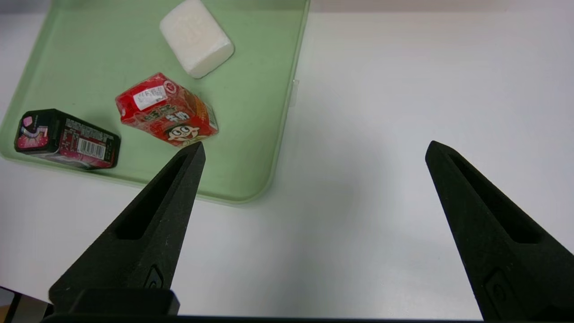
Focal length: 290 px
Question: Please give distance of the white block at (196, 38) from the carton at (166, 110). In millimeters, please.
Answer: About 120 mm.

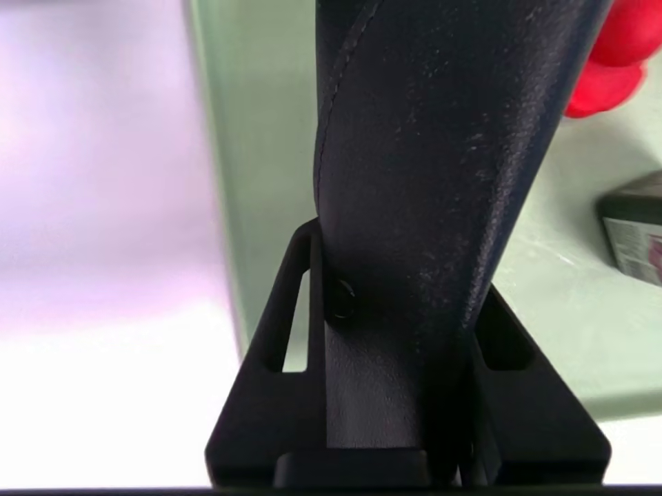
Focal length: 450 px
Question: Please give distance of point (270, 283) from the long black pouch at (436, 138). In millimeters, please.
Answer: About 154 mm.

